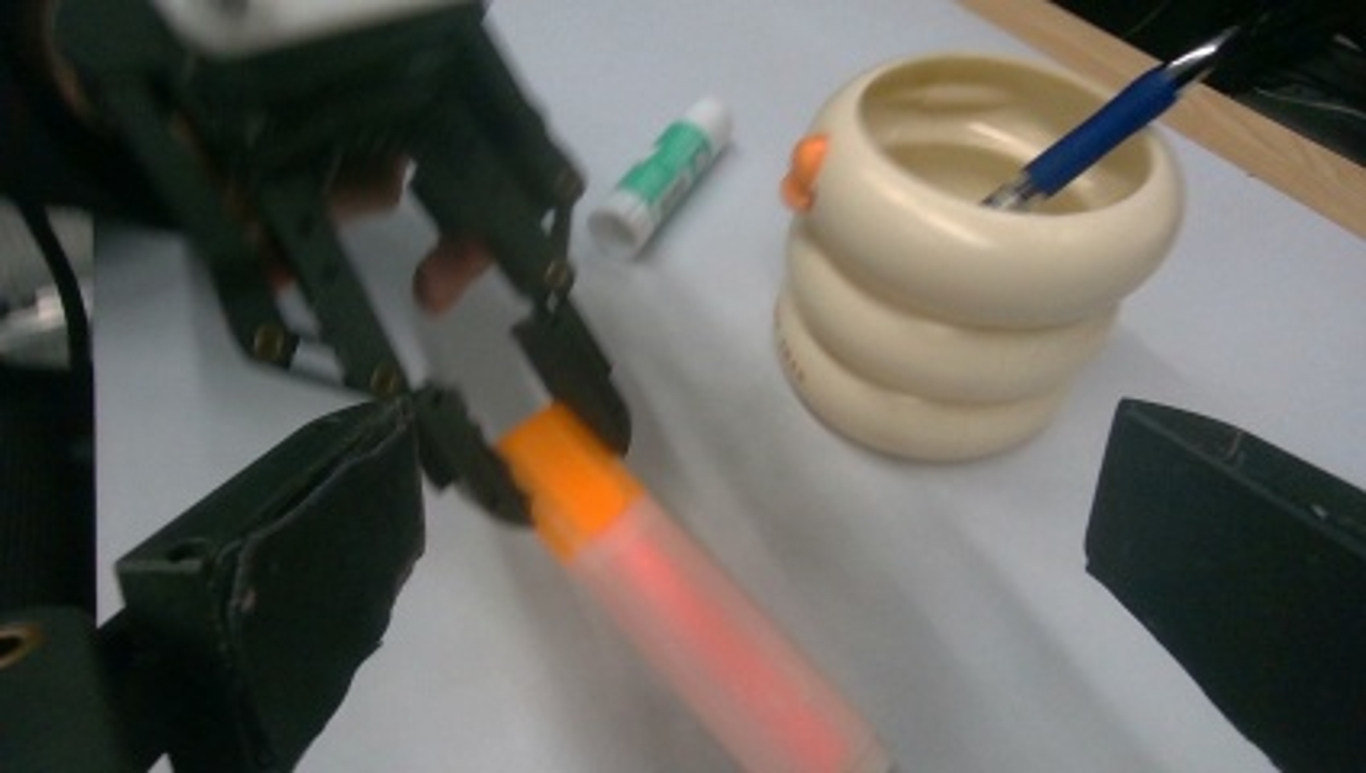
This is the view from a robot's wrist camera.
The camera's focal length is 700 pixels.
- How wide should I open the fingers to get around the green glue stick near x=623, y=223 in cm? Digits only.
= 2.2
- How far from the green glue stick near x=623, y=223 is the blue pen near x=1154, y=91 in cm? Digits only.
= 18.1
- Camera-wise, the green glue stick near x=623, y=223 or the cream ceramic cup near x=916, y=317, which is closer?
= cream ceramic cup
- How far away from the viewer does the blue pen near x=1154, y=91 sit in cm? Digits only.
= 17.7
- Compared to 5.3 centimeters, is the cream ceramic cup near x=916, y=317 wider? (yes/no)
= Yes
